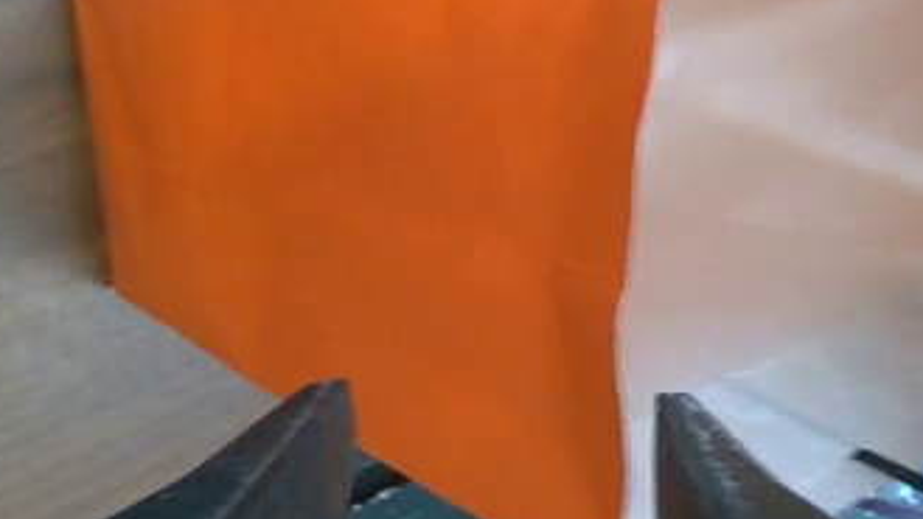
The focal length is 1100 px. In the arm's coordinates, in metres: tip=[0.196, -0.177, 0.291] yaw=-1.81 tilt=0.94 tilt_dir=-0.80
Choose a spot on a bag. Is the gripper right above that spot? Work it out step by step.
Bag: pixel (526, 186)
Where the gripper would land: (42, 231)
Offset right in the picture ≈ 0.032 m
Offset up in the picture ≈ 0.026 m
Picture right, in the arm's axes = (cos(yaw), sin(yaw)) = (cos(-1.81), sin(-1.81)) = (-0.237, -0.972)
Picture up, in the arm's axes = (-sin(yaw), cos(yaw)) = (0.972, -0.237)
Move = offset right × picture right + offset up × picture up = 0.032 × (-0.237, -0.972) + 0.026 × (0.972, -0.237) = (0.018, -0.037) m
Goal = tip + move = (0.196, -0.177) + (0.018, -0.037) = (0.214, -0.214) m
Length of the move = √(0.018² + (-0.037)²) = 0.041 m
Lined up (within 0.02 m)? 0.041 ≥ 0.02, so no
